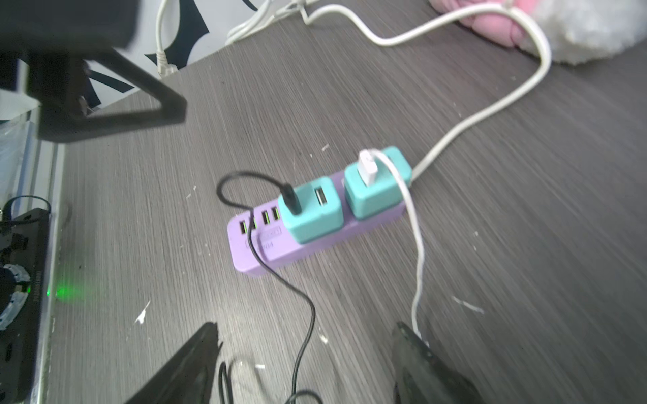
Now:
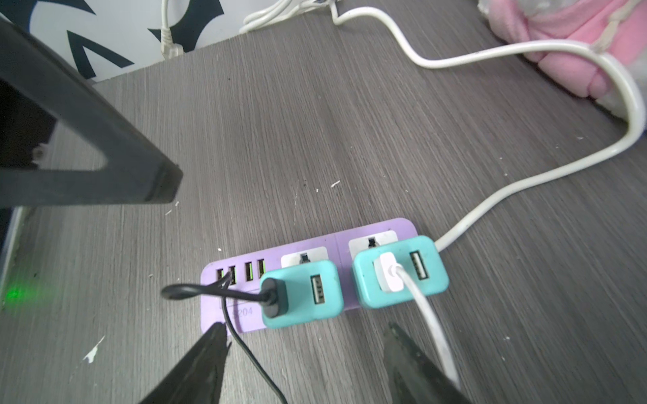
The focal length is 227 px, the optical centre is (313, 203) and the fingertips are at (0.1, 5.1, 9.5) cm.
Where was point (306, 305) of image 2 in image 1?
[315, 207]
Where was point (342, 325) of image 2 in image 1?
[346, 251]
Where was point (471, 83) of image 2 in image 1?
[424, 52]
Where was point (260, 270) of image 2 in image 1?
[275, 215]
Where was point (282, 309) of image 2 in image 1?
[298, 210]
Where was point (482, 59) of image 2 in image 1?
[428, 30]
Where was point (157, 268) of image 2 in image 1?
[186, 240]
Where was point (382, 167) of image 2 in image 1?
[362, 128]
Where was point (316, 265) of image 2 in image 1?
[318, 181]
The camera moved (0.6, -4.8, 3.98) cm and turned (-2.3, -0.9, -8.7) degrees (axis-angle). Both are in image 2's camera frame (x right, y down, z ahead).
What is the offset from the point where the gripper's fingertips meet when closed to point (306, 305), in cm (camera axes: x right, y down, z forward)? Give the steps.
Same point in image 1: (315, 207)
Lens distortion: small
Corrected for the turn = (315, 207) rotated by (2.3, 0.9, 8.7) degrees = (319, 198)
Parallax in y = 198 − 305 = -107 px
Pixels from centre = 198 − 203 = -5 px
Depth = (focal length × move down − pixels from centre × move ahead) / parallax = (227 × (-4.8) − (-5) × 3.98) / (-107) = (-1089.6 − (-19.9)) / (-107) = -1069.7 / (-107) = 10.0 cm
Right of the camera ≈ -0.3 cm
Down from the camera ≈ 4.2 cm
Offset = (right, down, depth) − fingertips = (-0.3, 4.2, 10.0) − (0.1, 5.1, 9.5) = (-0.4, -0.9, 0.5) cm
Is that point where the fingertips would close? maybe
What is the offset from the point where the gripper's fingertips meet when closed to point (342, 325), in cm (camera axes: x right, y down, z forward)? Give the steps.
Same point in image 1: (346, 251)
Lens distortion: small
Corrected for the turn = (346, 251) rotated by (2.3, 0.9, 8.7) degrees = (342, 246)
Parallax in y = 246 − 325 = -79 px
Pixels from centre = 246 − 203 = 43 px
Depth = (focal length × move down − pixels from centre × move ahead) / parallax = (227 × (-4.8) − 43 × 3.98) / (-79) = (-1089.6 − 171.14) / (-79) = -1260.74 / (-79) = 16.0 cm
Right of the camera ≈ 2.1 cm
Down from the camera ≈ 8.1 cm
Offset = (right, down, depth) − fingertips = (2.1, 8.1, 16.0) − (0.1, 5.1, 9.5) = (2.0, 3.0, 6.5) cm
Is that point where the fingertips would close? no
